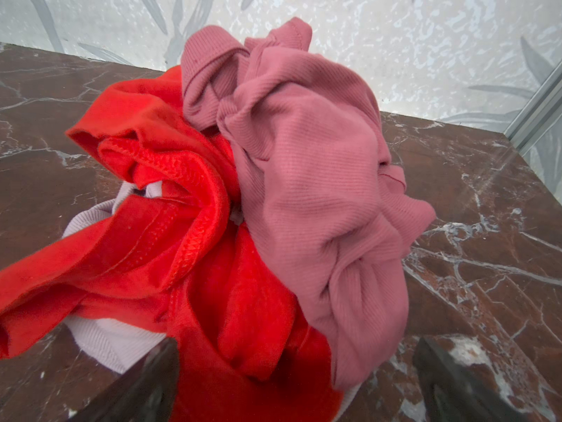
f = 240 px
<question>With 0.01m more along my pointing direction, would I still be short of the cloth at [111, 345]?
1: No
2: Yes</question>
<answer>2</answer>
<question>Can you see if the cloth at [111, 345] is left of the fingertips?
1: No
2: Yes</question>
<answer>2</answer>
